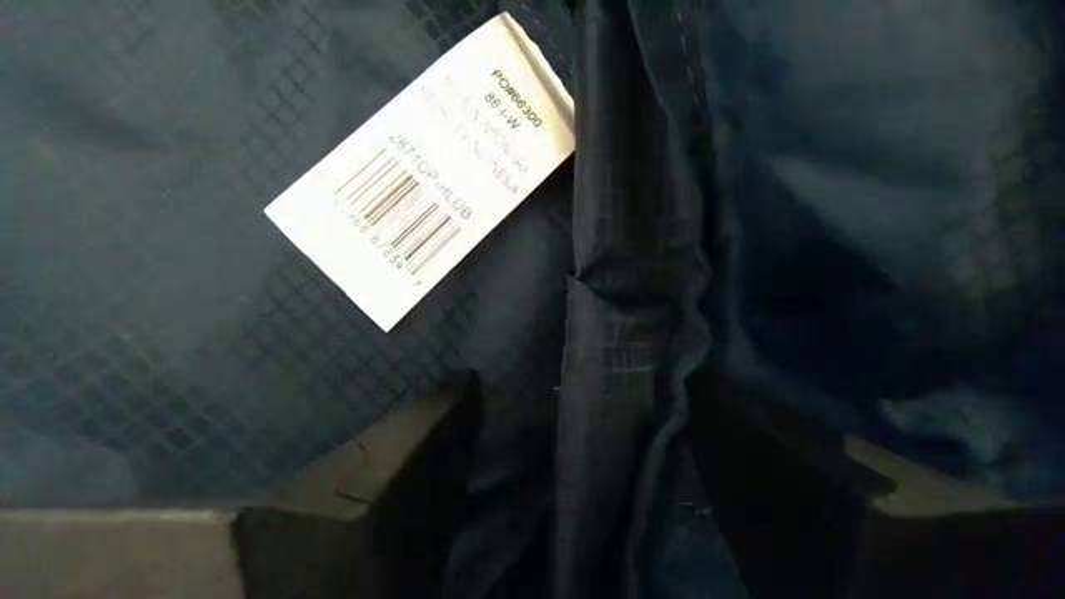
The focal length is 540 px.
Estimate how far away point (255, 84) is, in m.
0.094
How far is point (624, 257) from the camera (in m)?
0.102
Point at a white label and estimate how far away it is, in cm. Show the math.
Location: (401, 200)
Endpoints: (324, 272), (548, 65)
Span in the image = √((548 - 324)² + (272 - 65)²) = 305 px
Real span ≈ 5.8 cm
Distance = focal length × real span / span in the image = 540 × 5.8 / 305 = 10.3 cm
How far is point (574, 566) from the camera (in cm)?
10.3
